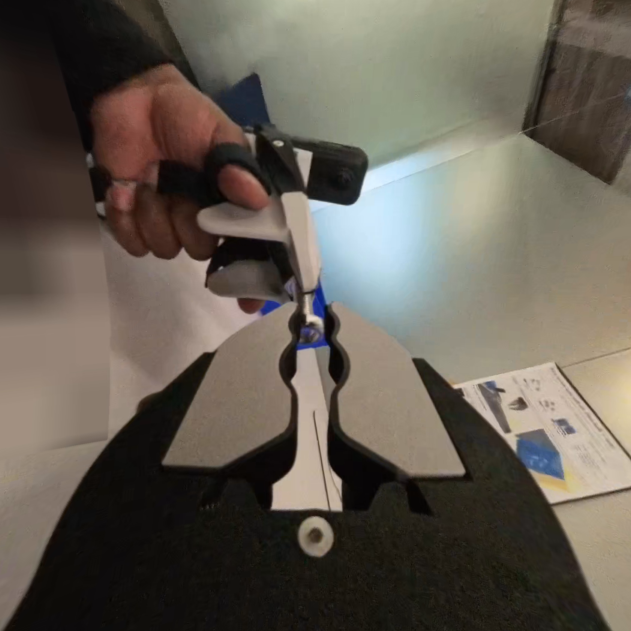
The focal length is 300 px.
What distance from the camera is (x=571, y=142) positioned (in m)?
2.596

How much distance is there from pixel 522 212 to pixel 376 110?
28.07 inches

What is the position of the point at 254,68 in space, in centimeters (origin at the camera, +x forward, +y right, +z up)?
(112.1, -22.3, 89.0)

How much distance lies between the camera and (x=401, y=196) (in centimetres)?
136.5

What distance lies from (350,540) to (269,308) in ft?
1.504

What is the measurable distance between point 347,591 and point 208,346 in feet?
0.923

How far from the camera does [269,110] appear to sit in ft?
4.029

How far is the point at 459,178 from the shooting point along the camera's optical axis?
131.8 centimetres

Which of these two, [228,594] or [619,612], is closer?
[228,594]

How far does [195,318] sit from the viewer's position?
0.962 feet

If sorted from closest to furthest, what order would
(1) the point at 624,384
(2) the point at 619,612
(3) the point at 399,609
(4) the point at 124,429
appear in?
(3) the point at 399,609 → (4) the point at 124,429 → (2) the point at 619,612 → (1) the point at 624,384

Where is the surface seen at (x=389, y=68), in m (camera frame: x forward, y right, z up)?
(1.189, 0.282, 0.941)

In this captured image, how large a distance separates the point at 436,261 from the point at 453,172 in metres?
0.541

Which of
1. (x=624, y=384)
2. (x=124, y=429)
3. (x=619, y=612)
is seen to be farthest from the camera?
(x=624, y=384)

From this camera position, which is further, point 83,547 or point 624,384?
point 624,384

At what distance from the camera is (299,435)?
19.32 inches

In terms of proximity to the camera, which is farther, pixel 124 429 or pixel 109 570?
pixel 124 429

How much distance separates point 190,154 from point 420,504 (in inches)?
8.05

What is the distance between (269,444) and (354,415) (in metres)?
0.021

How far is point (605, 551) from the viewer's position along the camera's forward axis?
21.46 inches

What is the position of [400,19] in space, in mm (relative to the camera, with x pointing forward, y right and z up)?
(1089, 296, 1026)

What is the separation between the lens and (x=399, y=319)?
984 mm

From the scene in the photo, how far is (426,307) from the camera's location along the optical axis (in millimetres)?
984
